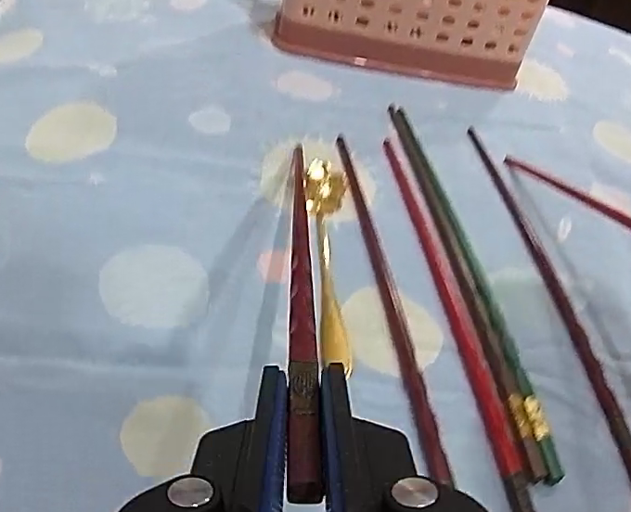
Question: When you look at this photo, can you tell me which of the two, pixel column 41, row 350 or pixel column 544, row 162, is positioned farther away from the camera that took it?
Answer: Pixel column 544, row 162

Question: How far is pixel column 148, row 467 from me, looking through this camera?
Answer: 19.2 centimeters

Question: Which is farther away in this picture, pixel column 330, row 19 or pixel column 201, row 488?
Answer: Pixel column 330, row 19

Question: closest to cam between pixel column 545, row 120 and pixel column 431, row 467?
Answer: Pixel column 431, row 467

Question: Find the distance between pixel column 544, row 162 and pixel column 431, row 467.
Answer: 22.7 centimeters

